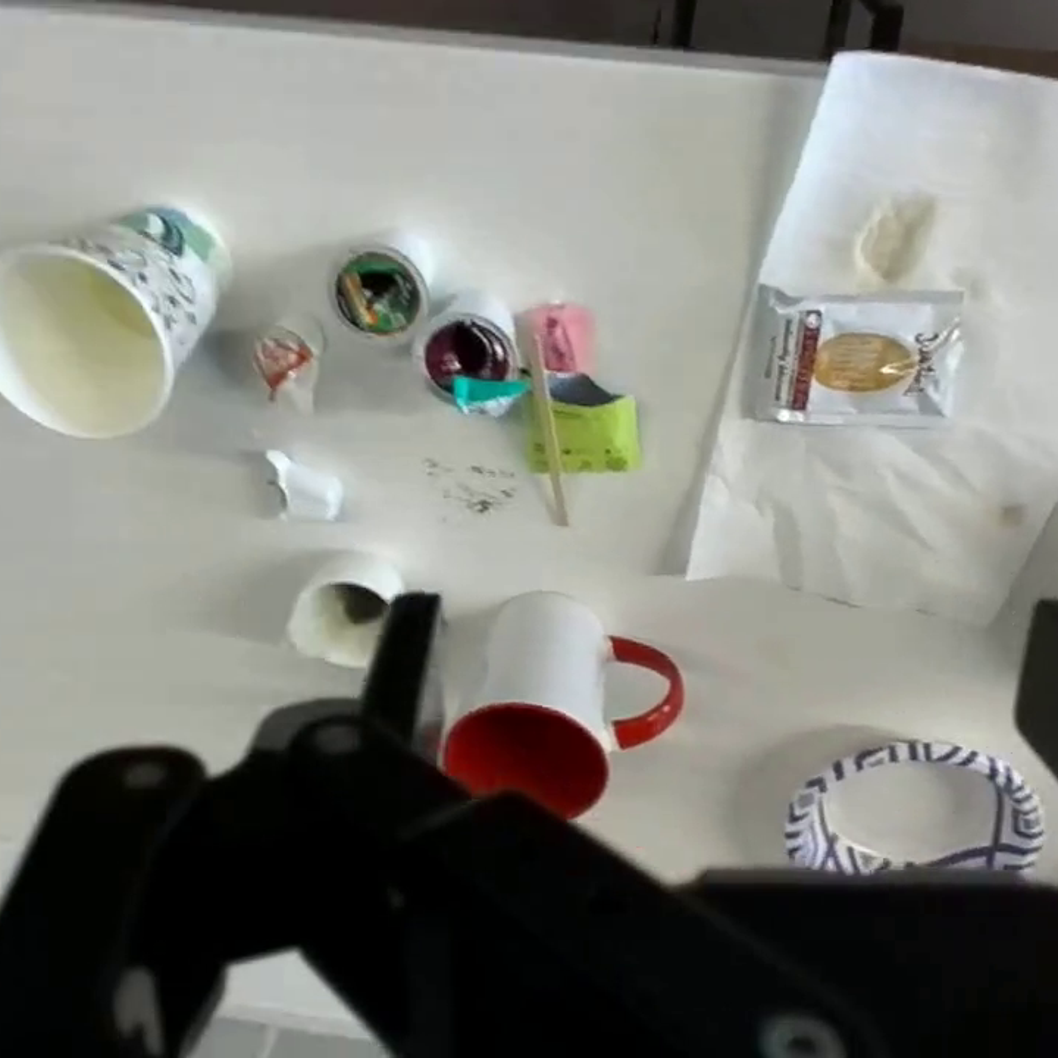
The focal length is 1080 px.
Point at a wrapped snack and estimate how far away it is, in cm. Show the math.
Pixel: (860, 357)
Edge pixels: (755, 354), (962, 359)
Size in pixels = √((962 - 755)² + (359 - 354)²) = 207 px
Actual size ≈ 9.9 cm
Depth = focal length · actual size / size in pixels = 1080 · 9.9 / 207 = 51.7 cm
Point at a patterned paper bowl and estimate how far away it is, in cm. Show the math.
Pixel: (914, 757)
Edge pixels: (787, 808), (1039, 806)
Size in pixels = √((1039 - 787)² + (808 - 806)²) = 252 px
Actual size ≈ 14.9 cm
Depth = focal length · actual size / size in pixels = 1080 · 14.9 / 252 = 63.9 cm
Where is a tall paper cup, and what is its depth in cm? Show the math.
Pixel: (93, 332)
Edge pixels: (78, 231), (141, 430)
Size in pixels = √((141 - 78)² + (430 - 231)²) = 209 px
Actual size ≈ 8.9 cm
Depth = focal length · actual size / size in pixels = 1080 · 8.9 / 209 = 46.0 cm
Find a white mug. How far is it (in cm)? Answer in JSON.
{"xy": [541, 663], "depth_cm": 57.3}
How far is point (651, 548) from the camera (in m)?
0.608
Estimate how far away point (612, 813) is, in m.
0.735
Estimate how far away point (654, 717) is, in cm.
58.1
